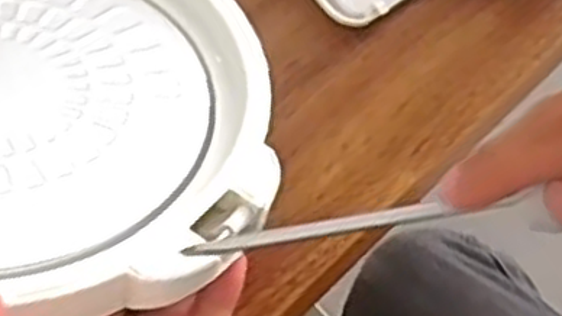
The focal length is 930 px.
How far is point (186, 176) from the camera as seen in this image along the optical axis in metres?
0.32

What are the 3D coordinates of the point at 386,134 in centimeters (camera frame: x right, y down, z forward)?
(4.3, -1.0, 38.5)

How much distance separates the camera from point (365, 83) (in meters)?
0.39

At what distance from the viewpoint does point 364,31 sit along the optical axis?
0.41m

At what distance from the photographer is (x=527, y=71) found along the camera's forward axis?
398mm

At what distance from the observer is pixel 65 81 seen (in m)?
0.35

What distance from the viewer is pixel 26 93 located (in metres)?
0.34

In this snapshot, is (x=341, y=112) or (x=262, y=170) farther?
(x=341, y=112)

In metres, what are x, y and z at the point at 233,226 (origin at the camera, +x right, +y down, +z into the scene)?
(-0.015, 0.022, 0.306)

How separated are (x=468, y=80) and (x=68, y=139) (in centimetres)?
17.1

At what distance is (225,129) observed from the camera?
0.34 metres

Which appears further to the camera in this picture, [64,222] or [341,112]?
[341,112]

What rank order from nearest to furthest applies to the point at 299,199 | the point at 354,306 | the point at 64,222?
the point at 64,222
the point at 299,199
the point at 354,306

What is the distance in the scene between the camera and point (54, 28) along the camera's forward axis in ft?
1.21

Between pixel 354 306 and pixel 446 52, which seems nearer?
pixel 446 52

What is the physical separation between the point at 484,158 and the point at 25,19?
0.703 feet

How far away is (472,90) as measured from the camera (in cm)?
39.4

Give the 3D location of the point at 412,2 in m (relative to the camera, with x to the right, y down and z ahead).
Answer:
(0.058, -0.069, 0.410)

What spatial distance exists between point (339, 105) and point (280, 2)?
57 millimetres

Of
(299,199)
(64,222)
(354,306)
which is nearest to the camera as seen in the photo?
(64,222)

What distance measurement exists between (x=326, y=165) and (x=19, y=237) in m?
0.13

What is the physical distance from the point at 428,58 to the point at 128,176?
14.8 centimetres

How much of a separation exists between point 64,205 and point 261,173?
67 mm
